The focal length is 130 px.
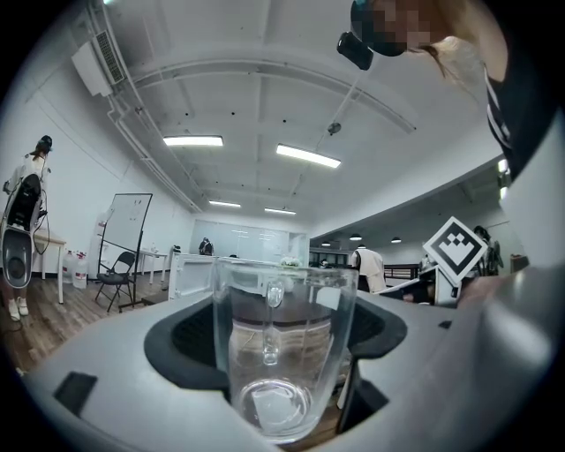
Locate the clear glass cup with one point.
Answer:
[283, 353]

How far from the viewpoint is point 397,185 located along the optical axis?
7.292 feet

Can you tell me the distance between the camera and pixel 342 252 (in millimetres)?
7910

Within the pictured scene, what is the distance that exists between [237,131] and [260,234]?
4.473m

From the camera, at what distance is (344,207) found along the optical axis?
13.479ft

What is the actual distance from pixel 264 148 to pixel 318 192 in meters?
3.033

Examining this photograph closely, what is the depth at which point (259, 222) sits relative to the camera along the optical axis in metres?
6.445

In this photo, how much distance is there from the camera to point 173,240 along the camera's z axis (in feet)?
14.092

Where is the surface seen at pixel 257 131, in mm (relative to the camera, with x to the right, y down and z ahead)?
(-601, -2262, 2750)

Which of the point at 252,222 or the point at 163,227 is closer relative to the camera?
the point at 163,227

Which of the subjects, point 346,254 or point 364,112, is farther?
point 346,254

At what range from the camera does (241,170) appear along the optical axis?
14.480 feet

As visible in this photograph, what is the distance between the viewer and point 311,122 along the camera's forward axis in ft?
7.912

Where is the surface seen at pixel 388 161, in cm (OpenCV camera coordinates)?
(242.7, -149.2, 240.1)

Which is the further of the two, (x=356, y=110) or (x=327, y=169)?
(x=327, y=169)

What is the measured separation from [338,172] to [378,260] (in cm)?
378.0

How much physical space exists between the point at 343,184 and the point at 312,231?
9.463 feet

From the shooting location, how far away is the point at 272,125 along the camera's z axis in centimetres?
259.3
